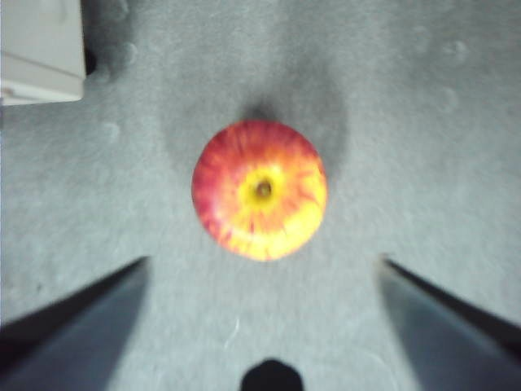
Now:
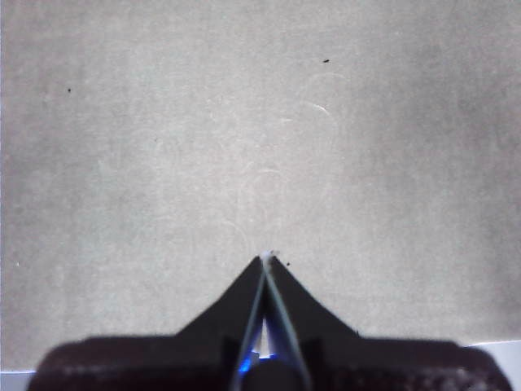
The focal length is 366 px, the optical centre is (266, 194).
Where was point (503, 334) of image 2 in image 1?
out of view
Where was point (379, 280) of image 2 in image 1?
out of view
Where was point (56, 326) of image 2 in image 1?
out of view
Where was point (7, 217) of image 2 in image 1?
out of view
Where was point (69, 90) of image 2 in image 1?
[41, 287]
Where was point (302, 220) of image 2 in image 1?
out of view
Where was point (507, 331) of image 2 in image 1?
out of view
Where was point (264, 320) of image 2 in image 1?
on the gripper
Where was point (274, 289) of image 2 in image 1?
on the gripper
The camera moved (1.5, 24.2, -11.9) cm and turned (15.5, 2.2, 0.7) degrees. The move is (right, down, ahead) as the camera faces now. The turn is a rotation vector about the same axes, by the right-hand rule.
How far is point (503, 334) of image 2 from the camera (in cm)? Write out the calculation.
In image 1: out of view, so can't triangulate
Depth by eye ≈ 28.3 cm
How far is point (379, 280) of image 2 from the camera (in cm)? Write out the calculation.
In image 1: out of view, so can't triangulate
Depth by eye ≈ 29.9 cm
